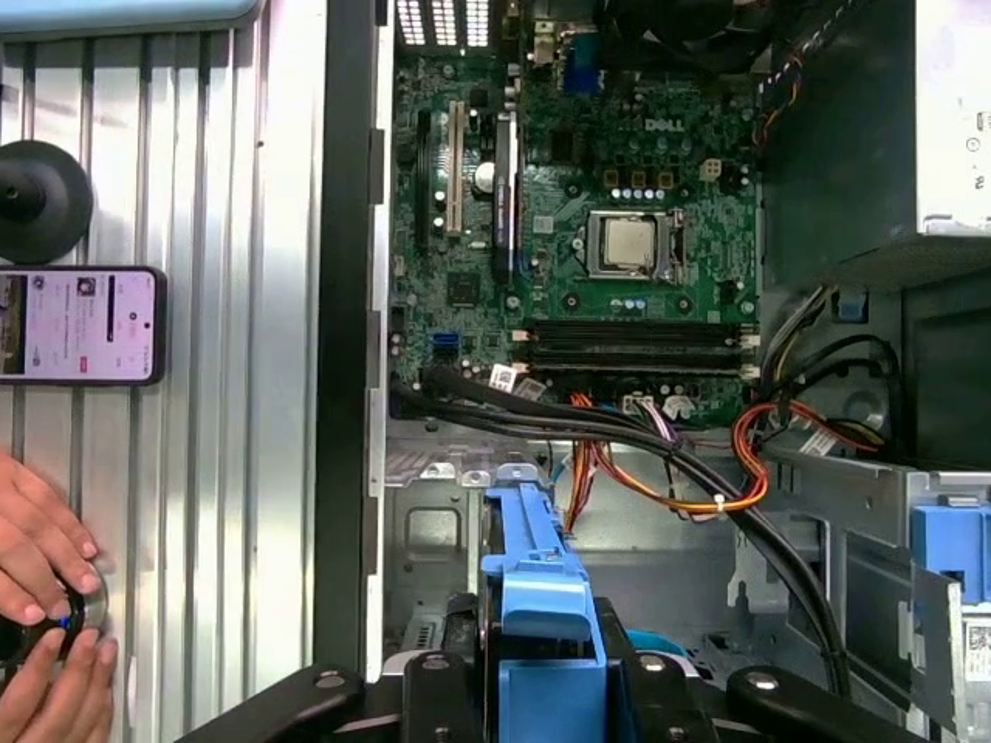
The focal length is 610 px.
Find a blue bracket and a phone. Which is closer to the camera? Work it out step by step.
Blue bracket: at (552, 697), depth ~ 11.5 cm
Phone: at (84, 325), depth ~ 39.9 cm
Compare the depths: 11.5 < 39.9
Closer: blue bracket
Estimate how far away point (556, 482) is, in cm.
35.8
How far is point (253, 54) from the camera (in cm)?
41.9
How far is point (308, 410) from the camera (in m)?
0.417
